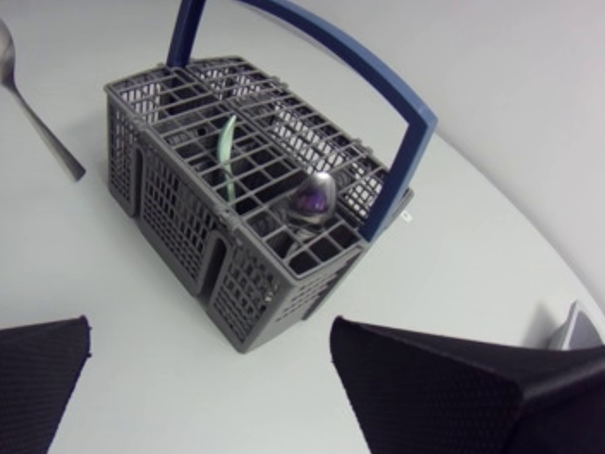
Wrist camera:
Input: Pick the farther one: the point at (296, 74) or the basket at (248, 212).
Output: The point at (296, 74)
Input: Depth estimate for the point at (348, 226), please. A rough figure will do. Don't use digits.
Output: Twenty-five centimetres
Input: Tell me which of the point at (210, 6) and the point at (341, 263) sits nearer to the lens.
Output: The point at (341, 263)
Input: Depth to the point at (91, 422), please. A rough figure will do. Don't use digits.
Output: Twenty-two centimetres
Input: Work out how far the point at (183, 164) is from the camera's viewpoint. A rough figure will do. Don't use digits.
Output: Twenty-four centimetres
